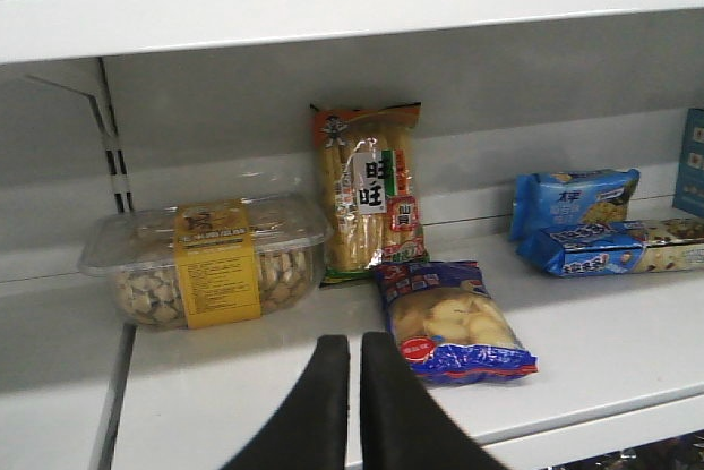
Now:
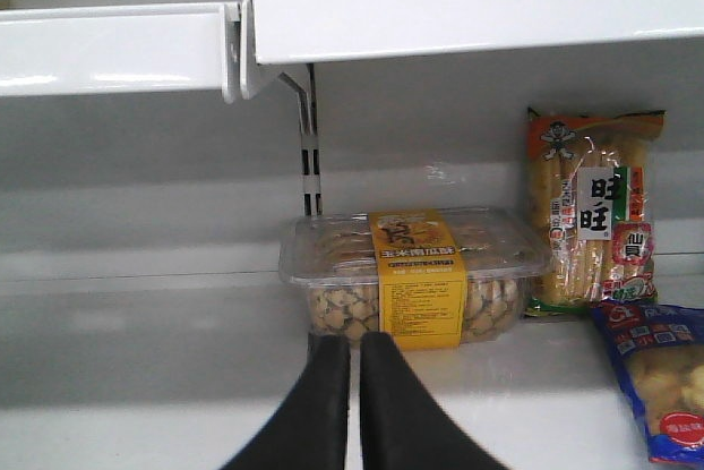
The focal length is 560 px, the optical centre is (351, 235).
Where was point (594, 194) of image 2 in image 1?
[369, 175]
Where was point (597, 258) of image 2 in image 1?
[377, 229]
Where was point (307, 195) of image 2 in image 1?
[117, 194]
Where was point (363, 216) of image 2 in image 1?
[173, 210]
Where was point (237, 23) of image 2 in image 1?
out of view
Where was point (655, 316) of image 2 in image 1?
[417, 270]
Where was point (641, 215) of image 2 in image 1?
[406, 190]
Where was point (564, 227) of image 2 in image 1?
[346, 204]
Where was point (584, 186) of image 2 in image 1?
[360, 168]
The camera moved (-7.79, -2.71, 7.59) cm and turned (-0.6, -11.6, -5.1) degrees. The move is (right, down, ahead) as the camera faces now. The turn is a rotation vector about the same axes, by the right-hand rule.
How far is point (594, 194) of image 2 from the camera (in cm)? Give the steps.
Match in image 1: (369, 175)
Lens distortion: small
Without the rotation = (369, 175) rotated by (0.6, 11.6, 5.1) degrees = (491, 174)
Parallax in x = 491 - 594 = -103 px
Pixels from centre = 491 - 351 = 140 px
Depth = (focal length · move right - pixels from centre · move ahead) / parallax = (560 · (-7.79) - 140 · 7.59) / (-103) = (-4362.4 - 1062.6) / (-103) = -5425 / (-103) = 52.7 cm
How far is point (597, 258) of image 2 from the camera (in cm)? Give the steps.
Match in image 1: (377, 229)
Lens distortion: small
Without the rotation = (377, 229) rotated by (0.6, 11.6, 5.1) degrees = (494, 230)
Parallax in x = 494 - 597 = -103 px
Pixels from centre = 494 - 351 = 143 px
Depth = (focal length · move right - pixels from centre · move ahead) / parallax = (560 · (-7.79) - 143 · 7.59) / (-103) = (-4362.4 - 1085.37) / (-103) = -5447.77 / (-103) = 52.9 cm
